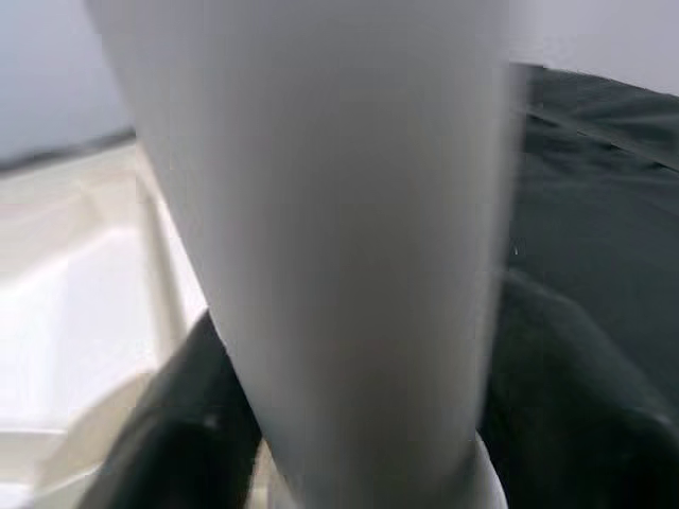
**The surface at (x=66, y=312) vs the surface at (x=90, y=203): is the first one nearer the camera?**
yes

**How far is the surface at (x=350, y=487) away from the surface at (x=90, y=203)?**
about 0.311 meters

**How far away does the surface at (x=350, y=44) sit from the point where this was shot?**
about 0.047 meters

**Quick sanity check: the surface at (x=477, y=402) more than 0.05 meters out from the camera?**
yes

**Estimate the camera's range to the surface at (x=350, y=487).**
about 0.061 meters

**So how far away from us is the surface at (x=486, y=404) in this picture?**
about 0.064 meters

